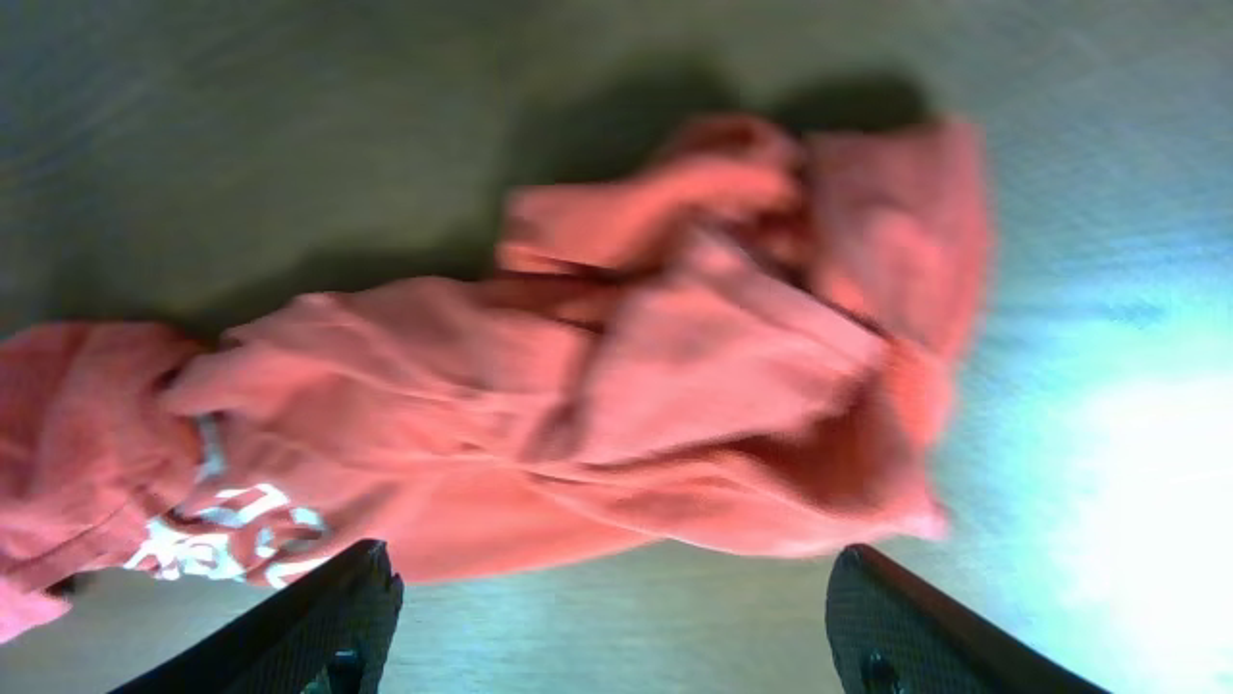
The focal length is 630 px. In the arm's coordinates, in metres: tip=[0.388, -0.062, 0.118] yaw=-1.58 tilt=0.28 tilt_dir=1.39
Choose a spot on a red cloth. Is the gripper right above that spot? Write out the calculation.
Red cloth: pixel (679, 386)
Spot straight below the gripper: (703, 346)
Offset right in the picture ≈ -0.007 m
Offset up in the picture ≈ -0.013 m
Picture right, in the arm's axes = (cos(yaw), sin(yaw)) = (cos(-1.58), sin(-1.58)) = (-0.009, -1.000)
Picture up, in the arm's axes = (-sin(yaw), cos(yaw)) = (1.000, -0.009)
Move = offset right × picture right + offset up × picture up = -0.007 × (-0.009, -1.000) + (-0.013) × (1.000, -0.009) = (-0.013, 0.007) m
New position = tip + move = (0.388, -0.062) + (-0.013, 0.007) = (0.375, -0.055) m
Length of the move = √((-0.013)² + 0.007²) = 0.015 m
Lined up (within 0.02 m)? 0.015 < 0.02, so yes
